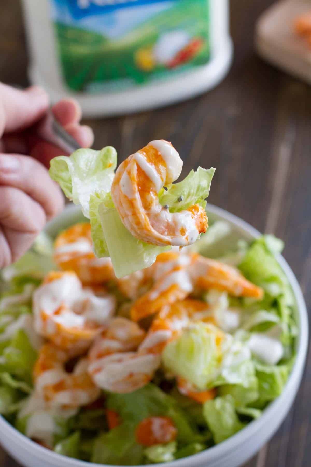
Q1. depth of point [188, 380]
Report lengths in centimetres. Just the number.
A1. 41.6

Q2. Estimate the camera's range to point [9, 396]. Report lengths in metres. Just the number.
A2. 0.440

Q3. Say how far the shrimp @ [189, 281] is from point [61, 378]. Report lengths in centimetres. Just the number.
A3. 7.9

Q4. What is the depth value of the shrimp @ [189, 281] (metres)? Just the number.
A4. 0.443

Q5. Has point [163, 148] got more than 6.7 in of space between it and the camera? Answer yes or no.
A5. Yes

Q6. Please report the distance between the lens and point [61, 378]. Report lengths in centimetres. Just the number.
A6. 42.9

